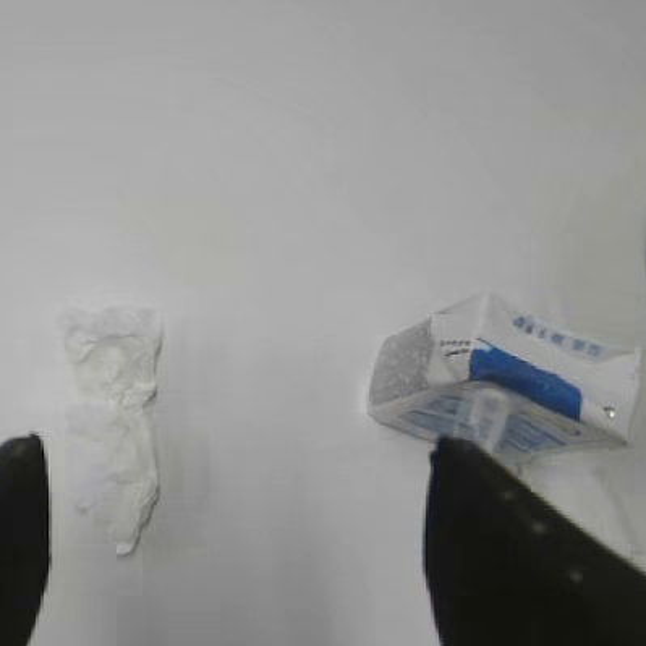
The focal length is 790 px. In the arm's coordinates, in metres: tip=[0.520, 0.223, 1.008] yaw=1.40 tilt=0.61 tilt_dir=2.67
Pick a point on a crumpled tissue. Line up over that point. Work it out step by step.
Crumpled tissue: at (115, 426)
Going straight down, the gripper lands at: (123, 479)
Gap right in the image ≈ -0.005 m
Gap up in the image ≈ 0.022 m
Image right, in the arm's axes = (cos(yaw), sin(yaw)) = (cos(1.40), sin(1.40)) = (0.170, 0.985)
Image up, in the arm's axes = (-sin(yaw), cos(yaw)) = (-0.985, 0.170)
Move = gap right × image right + gap up × image up = -0.005 × (0.170, 0.985) + 0.022 × (-0.985, 0.170) = (-0.023, -0.001) m
New position = tip + move = (0.520, 0.223) + (-0.023, -0.001) = (0.497, 0.222) m
Distance to move = √((-0.023)² + (-0.001)²) = 0.023 m
Lined up before moving (within 0.02 m)? 0.023 ≥ 0.02, so no
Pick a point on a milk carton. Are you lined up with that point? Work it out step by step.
Milk carton: at (504, 386)
Going straight down, the gripper lands at: (123, 479)
Gap right in the image ≈ 0.121 m
Gap up in the image ≈ 0.033 m
Image right, in the arm's axes = (cos(yaw), sin(yaw)) = (cos(1.40), sin(1.40)) = (0.170, 0.985)
Image up, in the arm's axes = (-sin(yaw), cos(yaw)) = (-0.985, 0.170)
Move = gap right × image right + gap up × image up = 0.121 × (0.170, 0.985) + 0.033 × (-0.985, 0.170) = (-0.012, 0.125) m
New position = tip + move = (0.520, 0.223) + (-0.012, 0.125) = (0.508, 0.348) m
Distance to move = √((-0.012)² + 0.125²) = 0.126 m
Lined up (within 0.02 m)? 0.126 ≥ 0.02, so no
